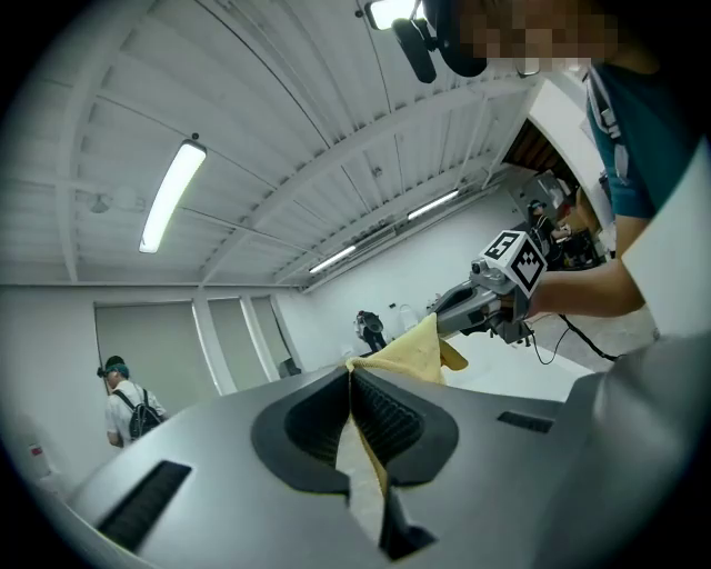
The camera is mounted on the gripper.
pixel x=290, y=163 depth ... 1.49 metres
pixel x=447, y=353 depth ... 0.22 metres
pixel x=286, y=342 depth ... 3.98 metres
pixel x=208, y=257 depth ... 2.14 metres
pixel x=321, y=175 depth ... 1.60 metres
